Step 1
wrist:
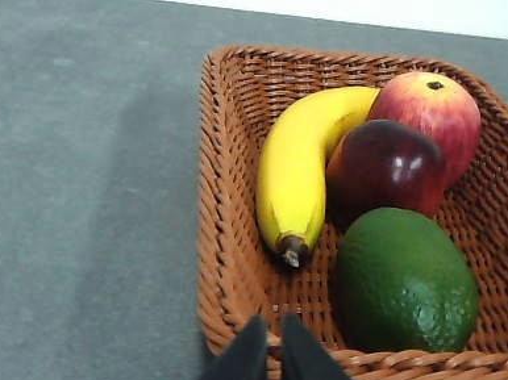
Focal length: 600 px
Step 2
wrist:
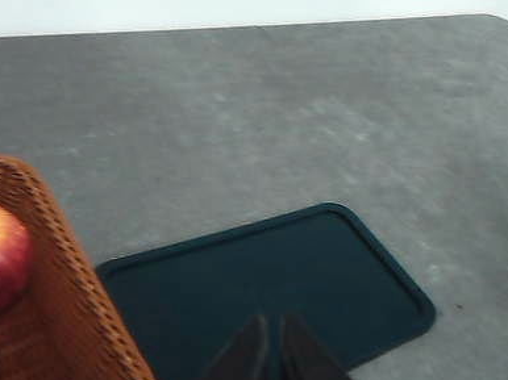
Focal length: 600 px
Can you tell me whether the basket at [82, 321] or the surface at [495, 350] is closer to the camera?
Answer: the basket at [82, 321]
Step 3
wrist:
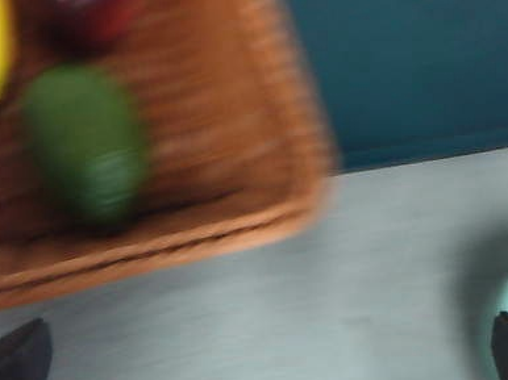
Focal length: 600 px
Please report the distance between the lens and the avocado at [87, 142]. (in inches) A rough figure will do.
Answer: 11 inches
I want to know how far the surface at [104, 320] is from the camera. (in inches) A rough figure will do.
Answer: 12 inches
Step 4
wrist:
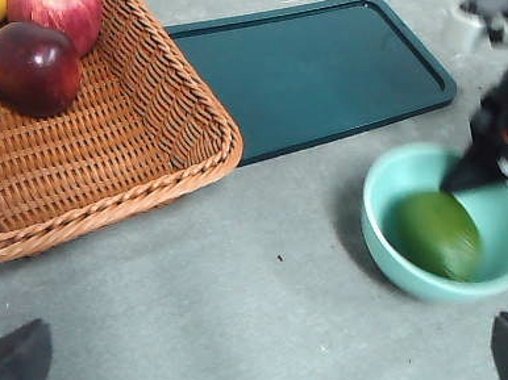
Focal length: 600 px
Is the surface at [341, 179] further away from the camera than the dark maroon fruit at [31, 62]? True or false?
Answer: true
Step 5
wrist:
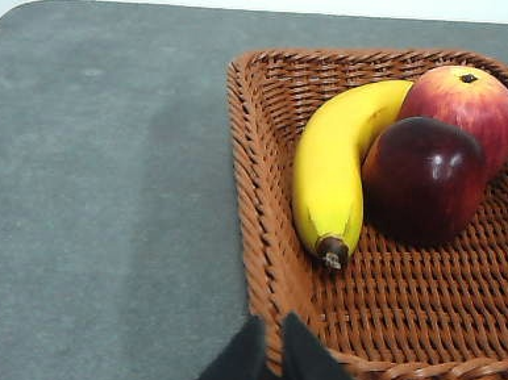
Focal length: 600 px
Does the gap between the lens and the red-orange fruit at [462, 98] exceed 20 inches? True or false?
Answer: false
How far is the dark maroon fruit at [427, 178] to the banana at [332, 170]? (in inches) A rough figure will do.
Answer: 2 inches
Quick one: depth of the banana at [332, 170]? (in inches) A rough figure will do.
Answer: 12 inches
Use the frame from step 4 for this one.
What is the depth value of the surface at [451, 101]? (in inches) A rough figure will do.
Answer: 22 inches
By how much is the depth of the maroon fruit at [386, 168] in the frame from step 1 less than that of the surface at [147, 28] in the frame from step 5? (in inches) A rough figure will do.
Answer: 13 inches
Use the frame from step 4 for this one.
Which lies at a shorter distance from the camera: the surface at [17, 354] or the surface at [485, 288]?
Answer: the surface at [17, 354]
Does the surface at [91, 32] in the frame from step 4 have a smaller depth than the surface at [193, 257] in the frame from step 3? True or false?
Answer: false
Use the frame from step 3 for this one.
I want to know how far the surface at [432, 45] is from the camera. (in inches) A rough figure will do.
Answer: 15 inches
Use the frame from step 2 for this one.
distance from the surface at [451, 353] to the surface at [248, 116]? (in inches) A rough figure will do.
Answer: 14 inches
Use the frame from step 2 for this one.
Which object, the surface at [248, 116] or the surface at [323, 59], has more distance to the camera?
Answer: the surface at [323, 59]
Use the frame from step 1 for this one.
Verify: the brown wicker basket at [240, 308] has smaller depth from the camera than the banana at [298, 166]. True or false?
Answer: true
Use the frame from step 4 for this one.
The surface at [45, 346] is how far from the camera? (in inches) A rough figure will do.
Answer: 5 inches
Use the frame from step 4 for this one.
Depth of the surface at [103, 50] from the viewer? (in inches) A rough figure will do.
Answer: 19 inches
